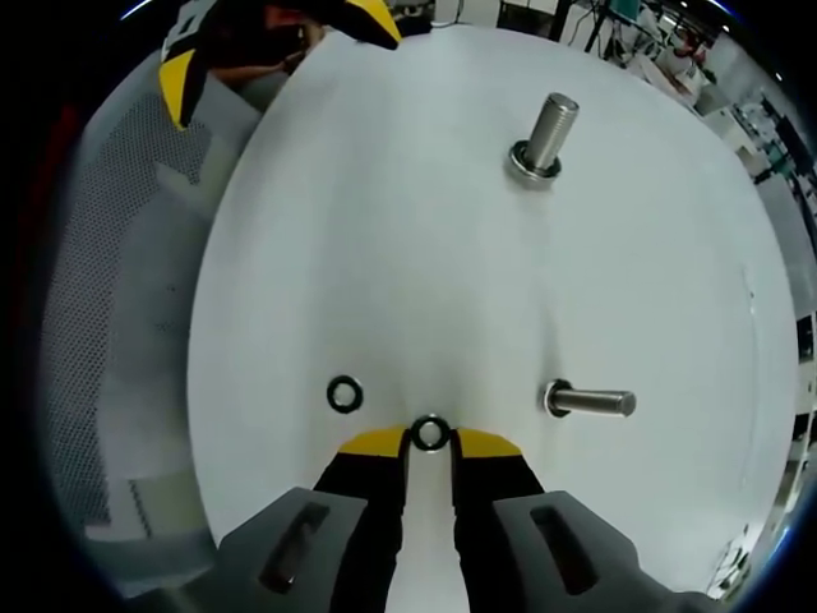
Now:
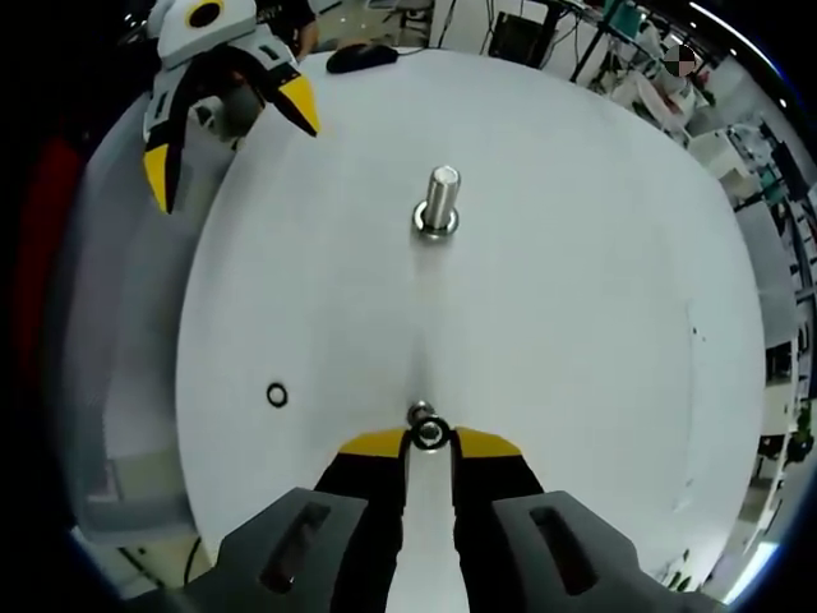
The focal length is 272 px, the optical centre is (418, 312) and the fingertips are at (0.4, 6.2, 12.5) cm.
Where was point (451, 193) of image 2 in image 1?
[566, 123]
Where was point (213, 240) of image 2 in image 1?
[236, 208]
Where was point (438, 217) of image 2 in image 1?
[542, 155]
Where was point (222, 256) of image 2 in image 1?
[248, 219]
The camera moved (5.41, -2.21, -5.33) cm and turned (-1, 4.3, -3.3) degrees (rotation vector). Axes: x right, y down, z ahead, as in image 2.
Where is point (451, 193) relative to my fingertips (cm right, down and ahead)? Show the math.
Match in image 1: (566, 123)
Lens distortion: too large to triangulate
Depth by eye: about 15.6 cm
Right of the camera: about 2.1 cm
Down from the camera: about -7.3 cm
From the fingertips = (right, down, depth) - fingertips = (2.1, -7.3, 15.6) - (0.4, 6.2, 12.5) = (1.7, -13.5, 3.1) cm
Would closing now pinch that exact spot? no
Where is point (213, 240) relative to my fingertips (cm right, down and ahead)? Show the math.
Match in image 1: (236, 208)
Lens distortion: too large to triangulate
Depth by eye: about 20.2 cm
Right of the camera: about -19.8 cm
Down from the camera: about -6.9 cm
From the fingertips = (right, down, depth) - fingertips = (-19.8, -6.9, 20.2) - (0.4, 6.2, 12.5) = (-20.2, -13.1, 7.7) cm
Would closing now pinch that exact spot? no
